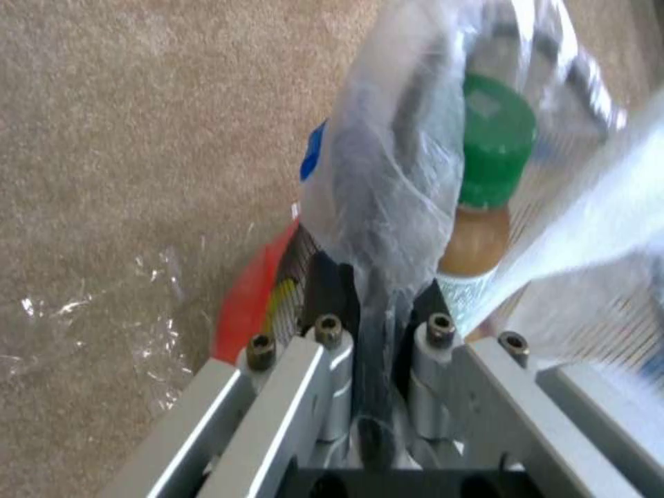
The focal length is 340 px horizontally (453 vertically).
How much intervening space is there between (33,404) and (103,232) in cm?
11.7

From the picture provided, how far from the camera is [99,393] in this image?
0.299m

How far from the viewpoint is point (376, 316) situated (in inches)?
4.33

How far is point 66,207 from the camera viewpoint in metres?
0.297

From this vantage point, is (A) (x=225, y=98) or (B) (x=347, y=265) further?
(A) (x=225, y=98)

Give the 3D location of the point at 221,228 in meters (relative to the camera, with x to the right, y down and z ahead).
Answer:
(-0.117, -0.017, 0.364)

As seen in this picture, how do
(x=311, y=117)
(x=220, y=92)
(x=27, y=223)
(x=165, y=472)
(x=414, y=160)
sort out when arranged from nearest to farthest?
1. (x=165, y=472)
2. (x=414, y=160)
3. (x=27, y=223)
4. (x=220, y=92)
5. (x=311, y=117)

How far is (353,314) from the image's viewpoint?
0.106m

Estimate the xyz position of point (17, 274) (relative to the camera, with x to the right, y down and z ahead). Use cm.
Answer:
(-25.8, 1.5, 27.7)

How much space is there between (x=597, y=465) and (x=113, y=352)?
350 mm

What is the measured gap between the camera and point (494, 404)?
75 mm

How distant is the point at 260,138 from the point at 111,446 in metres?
0.273

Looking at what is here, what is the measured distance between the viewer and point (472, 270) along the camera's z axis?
0.152 meters

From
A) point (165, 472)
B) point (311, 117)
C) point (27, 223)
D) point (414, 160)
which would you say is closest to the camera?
point (165, 472)

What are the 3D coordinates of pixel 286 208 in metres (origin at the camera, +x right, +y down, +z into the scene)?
(-0.053, -0.037, 0.405)

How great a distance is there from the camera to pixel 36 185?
0.942 ft

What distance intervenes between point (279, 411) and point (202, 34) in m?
0.387

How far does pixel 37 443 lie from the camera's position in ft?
0.905

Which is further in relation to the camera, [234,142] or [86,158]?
[234,142]

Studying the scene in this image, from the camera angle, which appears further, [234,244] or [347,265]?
[234,244]

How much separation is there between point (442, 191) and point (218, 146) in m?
0.314

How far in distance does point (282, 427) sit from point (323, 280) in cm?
5.3

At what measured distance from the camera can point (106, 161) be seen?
1.032ft
